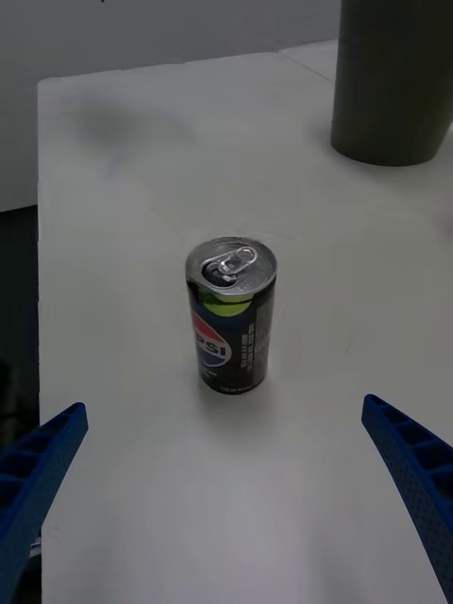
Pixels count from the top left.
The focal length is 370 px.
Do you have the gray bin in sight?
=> yes
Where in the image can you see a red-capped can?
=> I can't find the red-capped can in this picture.
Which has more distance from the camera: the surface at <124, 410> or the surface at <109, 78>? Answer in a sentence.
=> Comparing the surface at <124, 410> and the surface at <109, 78>, the more distant object is the surface at <109, 78>.
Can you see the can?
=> yes
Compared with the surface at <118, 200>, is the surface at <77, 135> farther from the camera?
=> yes
